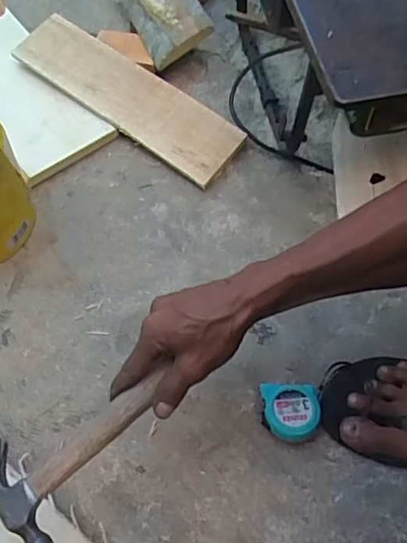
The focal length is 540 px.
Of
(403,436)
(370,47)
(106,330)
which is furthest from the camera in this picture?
(106,330)

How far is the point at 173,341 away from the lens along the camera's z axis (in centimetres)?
45.0

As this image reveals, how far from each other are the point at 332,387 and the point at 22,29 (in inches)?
27.81

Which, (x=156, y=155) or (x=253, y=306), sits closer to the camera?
(x=253, y=306)

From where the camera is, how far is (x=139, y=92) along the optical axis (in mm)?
757

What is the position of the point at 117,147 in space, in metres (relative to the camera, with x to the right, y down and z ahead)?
(-0.125, -0.179, 0.757)

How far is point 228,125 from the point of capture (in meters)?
0.745

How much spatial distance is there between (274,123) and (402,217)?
1.243 feet

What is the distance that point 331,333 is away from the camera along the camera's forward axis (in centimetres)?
65.2

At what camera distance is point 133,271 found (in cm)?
67.9

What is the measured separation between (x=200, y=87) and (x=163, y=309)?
0.464 m

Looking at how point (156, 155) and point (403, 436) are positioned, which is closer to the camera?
point (403, 436)

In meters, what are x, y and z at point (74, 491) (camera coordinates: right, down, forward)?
(-0.137, 0.231, 0.564)

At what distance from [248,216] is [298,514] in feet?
1.159

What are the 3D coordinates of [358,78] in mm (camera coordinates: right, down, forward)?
(137, -174, 497)

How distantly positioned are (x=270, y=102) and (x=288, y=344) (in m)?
0.351

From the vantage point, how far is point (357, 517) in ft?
1.853

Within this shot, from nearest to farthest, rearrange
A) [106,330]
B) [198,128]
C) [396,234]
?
[396,234], [106,330], [198,128]

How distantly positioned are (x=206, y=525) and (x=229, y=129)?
491 millimetres

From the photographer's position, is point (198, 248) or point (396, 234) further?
point (198, 248)

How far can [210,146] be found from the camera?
73.4 centimetres

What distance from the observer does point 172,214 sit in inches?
28.20

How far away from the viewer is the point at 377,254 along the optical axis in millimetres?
431
